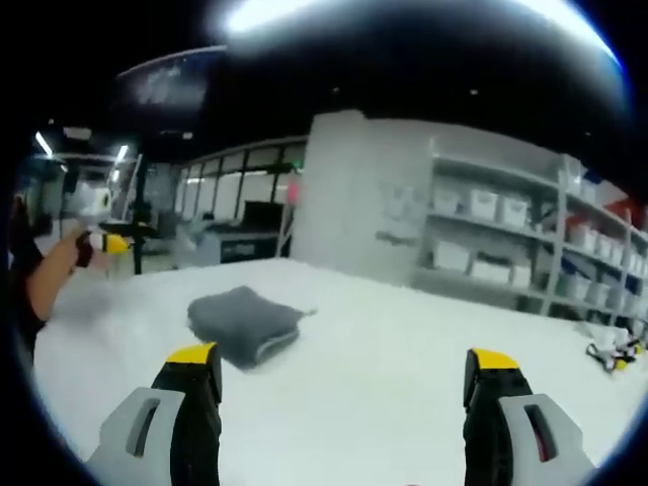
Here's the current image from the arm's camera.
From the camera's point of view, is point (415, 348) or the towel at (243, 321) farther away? point (415, 348)
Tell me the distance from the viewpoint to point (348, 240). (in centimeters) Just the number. 277.4
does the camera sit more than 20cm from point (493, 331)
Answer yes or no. yes
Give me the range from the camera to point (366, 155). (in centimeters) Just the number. 260.6
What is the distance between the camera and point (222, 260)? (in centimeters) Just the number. 206.2
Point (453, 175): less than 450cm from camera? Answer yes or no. yes
